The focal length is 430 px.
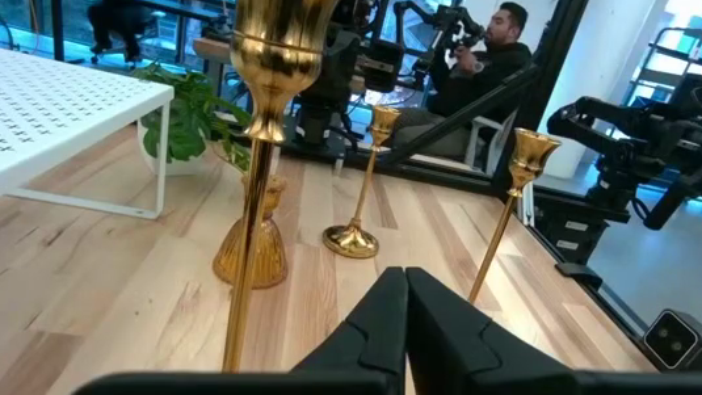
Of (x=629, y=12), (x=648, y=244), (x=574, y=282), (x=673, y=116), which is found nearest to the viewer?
(x=574, y=282)

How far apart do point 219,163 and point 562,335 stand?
511 mm

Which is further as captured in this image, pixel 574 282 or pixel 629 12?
pixel 629 12

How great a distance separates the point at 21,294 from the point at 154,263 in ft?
0.322

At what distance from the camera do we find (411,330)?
86mm

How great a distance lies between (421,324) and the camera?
0.081 meters

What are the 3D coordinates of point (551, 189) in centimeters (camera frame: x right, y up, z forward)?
(40.8, 1.6, 84.5)

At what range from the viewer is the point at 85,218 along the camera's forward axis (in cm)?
43.4

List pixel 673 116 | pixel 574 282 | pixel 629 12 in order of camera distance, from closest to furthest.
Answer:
pixel 574 282
pixel 673 116
pixel 629 12

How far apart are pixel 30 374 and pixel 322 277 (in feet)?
0.787

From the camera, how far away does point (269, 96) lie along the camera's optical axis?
0.403 ft

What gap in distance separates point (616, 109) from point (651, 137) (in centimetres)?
10.2

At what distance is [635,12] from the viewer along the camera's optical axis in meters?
3.396

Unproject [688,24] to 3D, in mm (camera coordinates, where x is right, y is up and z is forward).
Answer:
(2903, 1490, 3570)

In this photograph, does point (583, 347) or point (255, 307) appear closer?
point (255, 307)

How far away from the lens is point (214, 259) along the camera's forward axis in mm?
410

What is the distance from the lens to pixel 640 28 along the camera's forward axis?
3.448 metres

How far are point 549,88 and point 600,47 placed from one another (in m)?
3.477

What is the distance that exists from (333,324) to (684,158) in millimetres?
664

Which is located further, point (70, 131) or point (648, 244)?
point (648, 244)

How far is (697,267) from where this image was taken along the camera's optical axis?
2821mm

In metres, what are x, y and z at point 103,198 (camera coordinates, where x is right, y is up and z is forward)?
(-0.272, -0.002, 0.476)

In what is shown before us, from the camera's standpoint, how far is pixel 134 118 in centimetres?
34.6
